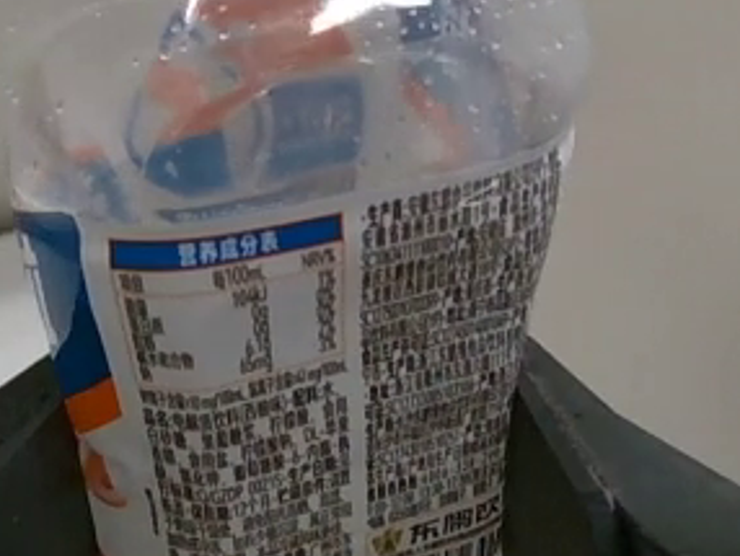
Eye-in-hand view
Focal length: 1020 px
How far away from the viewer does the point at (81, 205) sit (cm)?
In this image, the depth of the point at (81, 205) is roughly 8.7 centimetres.

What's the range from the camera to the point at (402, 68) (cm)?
The range from the camera to the point at (402, 68) is 8.8 centimetres.

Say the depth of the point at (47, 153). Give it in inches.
From where the picture was taken, the point at (47, 153) is about 3.5 inches away.

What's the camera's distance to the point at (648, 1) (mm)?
The distance between the lens and the point at (648, 1) is 718 millimetres.

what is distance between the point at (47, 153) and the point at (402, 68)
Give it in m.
The point at (47, 153) and the point at (402, 68) sit about 0.032 metres from each other.

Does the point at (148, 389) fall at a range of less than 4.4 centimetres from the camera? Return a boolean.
false

